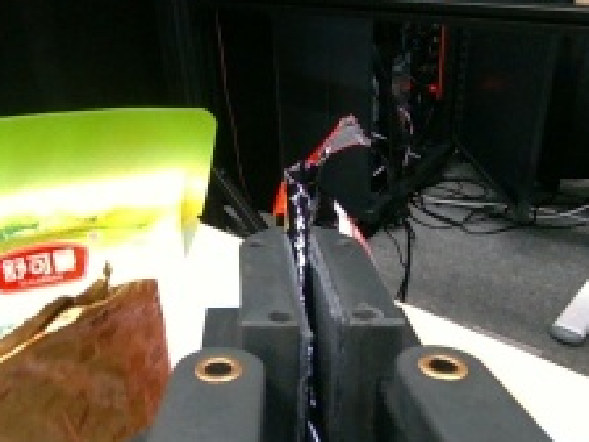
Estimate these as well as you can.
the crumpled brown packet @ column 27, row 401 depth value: 14 cm
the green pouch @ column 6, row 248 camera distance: 22 cm
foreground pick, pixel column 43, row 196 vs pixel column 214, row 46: Pixel column 43, row 196
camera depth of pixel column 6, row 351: 14 cm
